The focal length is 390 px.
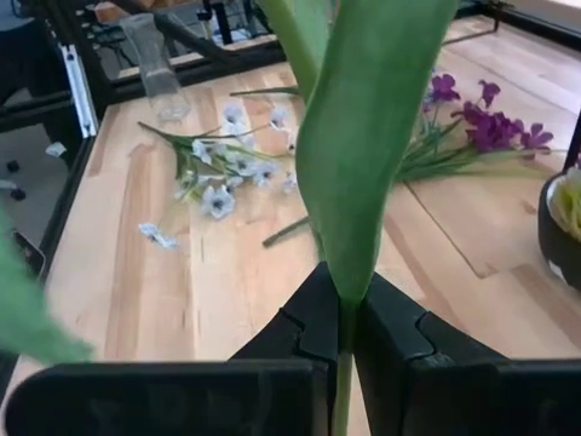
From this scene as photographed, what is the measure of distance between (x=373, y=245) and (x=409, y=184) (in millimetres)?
333

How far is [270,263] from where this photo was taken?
1.160ft

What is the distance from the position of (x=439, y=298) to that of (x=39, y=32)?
2.06 metres

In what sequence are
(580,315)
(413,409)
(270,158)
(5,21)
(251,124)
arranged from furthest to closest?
(5,21) → (251,124) → (270,158) → (580,315) → (413,409)

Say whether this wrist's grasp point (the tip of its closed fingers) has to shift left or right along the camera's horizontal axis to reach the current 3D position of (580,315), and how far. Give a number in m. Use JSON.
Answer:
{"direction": "right", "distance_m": 0.184}

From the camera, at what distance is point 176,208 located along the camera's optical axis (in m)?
0.44

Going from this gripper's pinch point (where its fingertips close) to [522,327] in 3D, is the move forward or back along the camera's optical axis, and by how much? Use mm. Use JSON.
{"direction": "forward", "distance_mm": 155}

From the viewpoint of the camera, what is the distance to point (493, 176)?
15.10 inches

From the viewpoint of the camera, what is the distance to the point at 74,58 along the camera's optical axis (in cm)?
63.9

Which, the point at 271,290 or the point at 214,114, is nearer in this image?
the point at 271,290

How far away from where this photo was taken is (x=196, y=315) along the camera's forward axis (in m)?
0.32

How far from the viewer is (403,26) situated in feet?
0.21

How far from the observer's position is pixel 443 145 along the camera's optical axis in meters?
0.41

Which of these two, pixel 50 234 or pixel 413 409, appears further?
pixel 50 234

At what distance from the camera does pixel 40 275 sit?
37.2cm

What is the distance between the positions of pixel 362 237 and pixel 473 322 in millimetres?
234

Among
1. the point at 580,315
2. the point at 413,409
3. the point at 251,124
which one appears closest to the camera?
the point at 413,409

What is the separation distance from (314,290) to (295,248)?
0.28m

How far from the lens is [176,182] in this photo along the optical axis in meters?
0.48

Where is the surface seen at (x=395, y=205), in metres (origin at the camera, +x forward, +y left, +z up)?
(0.380, -0.103, 0.012)

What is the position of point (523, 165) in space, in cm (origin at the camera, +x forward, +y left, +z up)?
(38.7, -23.9, 5.4)

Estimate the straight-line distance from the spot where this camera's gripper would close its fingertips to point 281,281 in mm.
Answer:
231

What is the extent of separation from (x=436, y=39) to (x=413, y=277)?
269 mm

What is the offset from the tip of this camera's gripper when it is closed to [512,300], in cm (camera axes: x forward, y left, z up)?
(17.1, -14.7, -4.4)

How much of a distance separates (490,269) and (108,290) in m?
0.33

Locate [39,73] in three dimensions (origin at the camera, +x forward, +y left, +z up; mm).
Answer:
(1860, 1151, 665)

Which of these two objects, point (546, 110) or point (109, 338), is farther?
point (546, 110)
